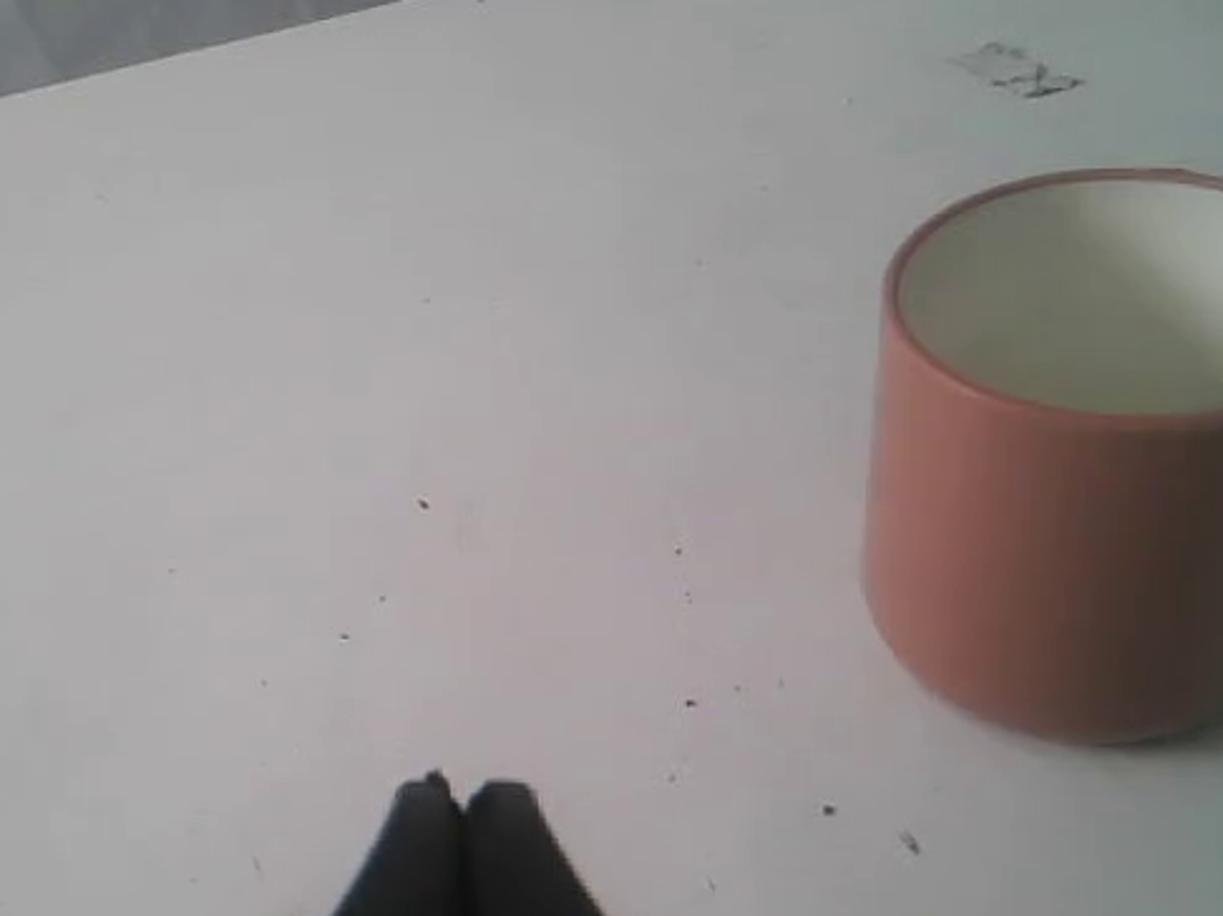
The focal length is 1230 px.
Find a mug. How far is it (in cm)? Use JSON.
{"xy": [1070, 471], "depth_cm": 20.5}
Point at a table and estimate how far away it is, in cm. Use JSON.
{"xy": [147, 494], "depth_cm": 38.2}
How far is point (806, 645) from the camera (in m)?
0.28
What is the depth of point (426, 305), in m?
0.43
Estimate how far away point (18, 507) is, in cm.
39.0
